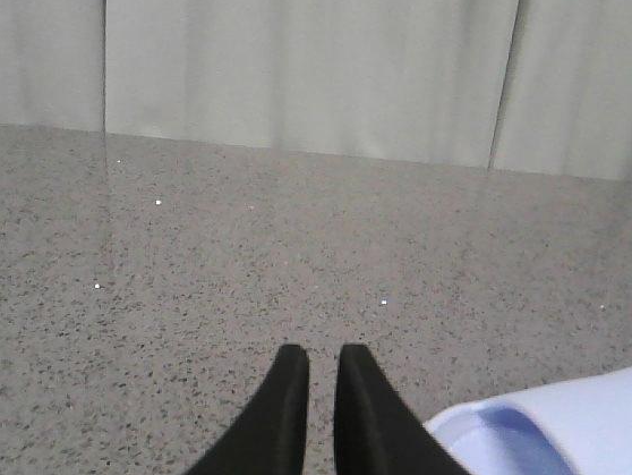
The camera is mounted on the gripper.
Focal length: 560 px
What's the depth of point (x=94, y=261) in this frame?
13 inches
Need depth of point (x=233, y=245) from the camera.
15 inches
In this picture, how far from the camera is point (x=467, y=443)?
8 inches
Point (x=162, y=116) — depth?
23 inches
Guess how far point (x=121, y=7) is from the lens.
21 inches
